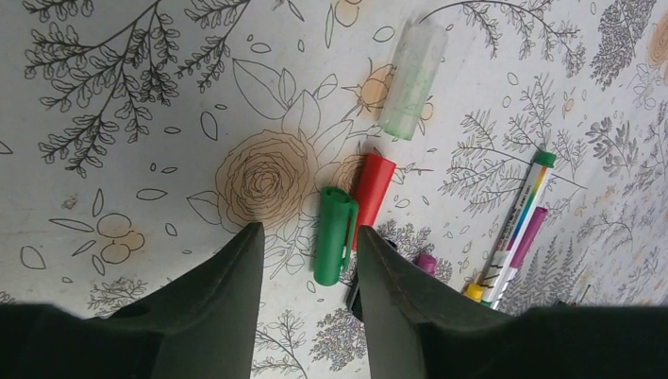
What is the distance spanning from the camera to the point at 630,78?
0.268 meters

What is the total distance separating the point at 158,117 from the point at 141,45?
20mm

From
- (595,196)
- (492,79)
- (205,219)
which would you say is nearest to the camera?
(205,219)

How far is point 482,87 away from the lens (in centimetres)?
18.8

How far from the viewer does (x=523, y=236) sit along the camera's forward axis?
0.846 ft

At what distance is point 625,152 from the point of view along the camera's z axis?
1.027 feet

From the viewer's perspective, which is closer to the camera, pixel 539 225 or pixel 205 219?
pixel 205 219

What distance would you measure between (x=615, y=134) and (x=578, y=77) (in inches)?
3.42

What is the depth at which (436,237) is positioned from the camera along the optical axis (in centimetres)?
21.9

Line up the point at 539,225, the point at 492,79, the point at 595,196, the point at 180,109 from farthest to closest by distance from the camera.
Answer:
1. the point at 595,196
2. the point at 539,225
3. the point at 492,79
4. the point at 180,109

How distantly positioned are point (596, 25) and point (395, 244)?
0.526 feet

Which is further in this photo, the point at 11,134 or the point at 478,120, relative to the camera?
the point at 478,120

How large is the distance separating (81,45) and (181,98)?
2.8cm

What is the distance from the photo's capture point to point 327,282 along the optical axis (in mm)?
173

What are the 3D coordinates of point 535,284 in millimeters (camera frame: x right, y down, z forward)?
(157, 74, 323)

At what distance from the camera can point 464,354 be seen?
4.9 centimetres

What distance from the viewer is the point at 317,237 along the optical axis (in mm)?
170

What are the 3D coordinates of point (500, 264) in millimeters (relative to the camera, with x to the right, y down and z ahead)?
(103, 46, 255)

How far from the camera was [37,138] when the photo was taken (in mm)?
100

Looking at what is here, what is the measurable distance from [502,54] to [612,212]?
0.243m

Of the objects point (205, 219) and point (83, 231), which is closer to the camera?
point (83, 231)

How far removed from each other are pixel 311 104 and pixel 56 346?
0.381ft

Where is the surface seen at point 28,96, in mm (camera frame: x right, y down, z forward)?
(-75, -23, 95)
